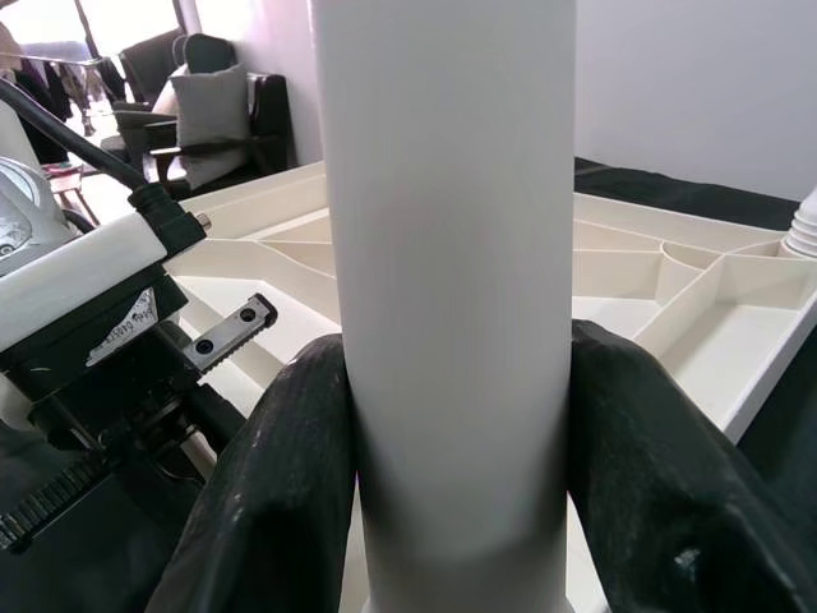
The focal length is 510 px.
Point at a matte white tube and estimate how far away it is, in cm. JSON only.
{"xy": [447, 95], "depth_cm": 5.9}
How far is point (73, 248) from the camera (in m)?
0.127
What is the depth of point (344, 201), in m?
0.067
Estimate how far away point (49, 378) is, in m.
0.123
